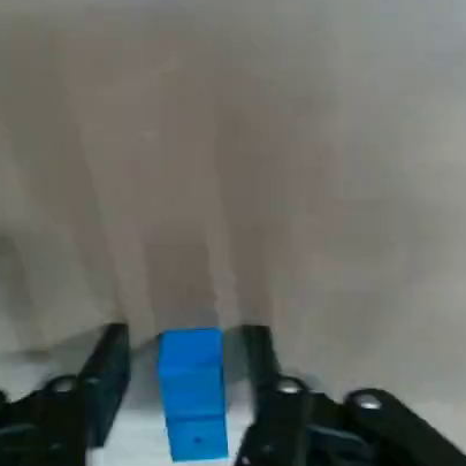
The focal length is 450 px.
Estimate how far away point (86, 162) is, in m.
0.13
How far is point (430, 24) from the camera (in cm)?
12.2
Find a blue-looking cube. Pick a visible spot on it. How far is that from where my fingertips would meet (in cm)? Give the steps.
Where the fingertips would meet: at (192, 348), depth ≈ 15.6 cm
Blue-looking cube: at (192, 354), depth ≈ 13.8 cm
Forward = object depth - fingertip depth = 13.8 - 15.6 = -1.8 cm
Right of the fingertips ≈ 0.1 cm
Down from the fingertips ≈ -0.4 cm
Total distance = sqrt(forward^2 + right^2 + down^2) = sqrt((-1.8)^2 + 0.1^2 + (-0.4)^2) = 1.8 cm
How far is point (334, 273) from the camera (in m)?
0.15
